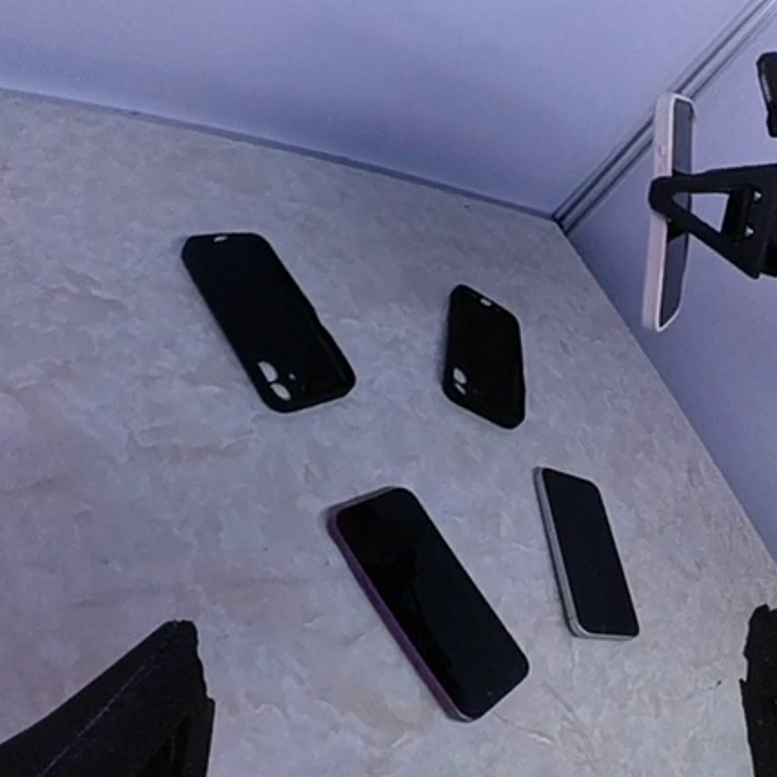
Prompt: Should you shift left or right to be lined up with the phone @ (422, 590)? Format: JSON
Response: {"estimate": "left"}

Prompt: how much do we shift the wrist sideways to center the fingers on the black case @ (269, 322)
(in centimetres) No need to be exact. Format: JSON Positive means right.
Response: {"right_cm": -14}

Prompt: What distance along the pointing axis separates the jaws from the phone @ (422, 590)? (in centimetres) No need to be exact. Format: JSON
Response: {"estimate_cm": 20}

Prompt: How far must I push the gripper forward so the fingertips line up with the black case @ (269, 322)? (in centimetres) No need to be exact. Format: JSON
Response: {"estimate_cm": 33}

